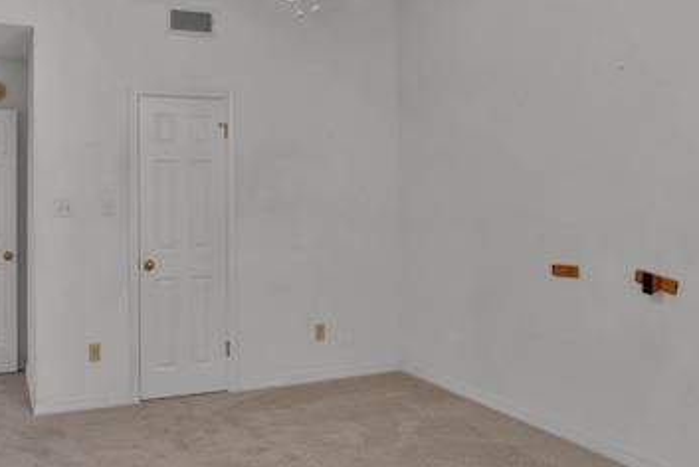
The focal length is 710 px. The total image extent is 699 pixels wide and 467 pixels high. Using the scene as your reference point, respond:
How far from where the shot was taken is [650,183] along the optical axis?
11.8 feet

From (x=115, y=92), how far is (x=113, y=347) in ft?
5.07

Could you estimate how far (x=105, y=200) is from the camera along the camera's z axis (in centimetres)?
409

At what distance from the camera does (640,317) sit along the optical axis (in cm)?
369

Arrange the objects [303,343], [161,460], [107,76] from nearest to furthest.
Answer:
[161,460] → [107,76] → [303,343]

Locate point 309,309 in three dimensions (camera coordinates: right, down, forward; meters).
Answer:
(-0.28, 0.51, 4.81)

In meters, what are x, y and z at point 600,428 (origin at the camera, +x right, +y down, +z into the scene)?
(1.25, 0.98, 3.89)

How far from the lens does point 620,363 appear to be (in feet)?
12.4

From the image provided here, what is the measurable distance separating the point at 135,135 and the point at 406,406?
2328 mm

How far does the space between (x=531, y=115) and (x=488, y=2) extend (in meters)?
0.77

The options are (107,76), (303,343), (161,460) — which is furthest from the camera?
(303,343)

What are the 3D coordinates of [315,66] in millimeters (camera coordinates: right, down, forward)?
(-235, -1131, 4737)

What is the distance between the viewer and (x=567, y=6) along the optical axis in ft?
12.8

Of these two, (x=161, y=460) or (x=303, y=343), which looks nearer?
(x=161, y=460)

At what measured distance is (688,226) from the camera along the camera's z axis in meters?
3.48

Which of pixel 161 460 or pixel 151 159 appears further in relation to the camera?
pixel 151 159

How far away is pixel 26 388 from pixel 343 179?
252cm

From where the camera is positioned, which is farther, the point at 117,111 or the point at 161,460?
the point at 117,111

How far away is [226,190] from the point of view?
450 centimetres

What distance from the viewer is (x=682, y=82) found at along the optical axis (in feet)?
11.3

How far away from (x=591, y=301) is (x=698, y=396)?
0.65 m

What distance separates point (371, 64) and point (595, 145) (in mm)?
1714

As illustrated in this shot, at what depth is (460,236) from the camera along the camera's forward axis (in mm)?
4668
